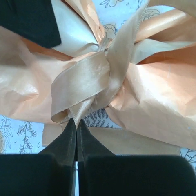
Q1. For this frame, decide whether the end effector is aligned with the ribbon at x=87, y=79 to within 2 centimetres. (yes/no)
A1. no

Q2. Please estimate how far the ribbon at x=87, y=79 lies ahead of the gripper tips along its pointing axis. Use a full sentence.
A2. The fingertips would draw even with the ribbon at x=87, y=79 after a forward move of 0.7 centimetres.

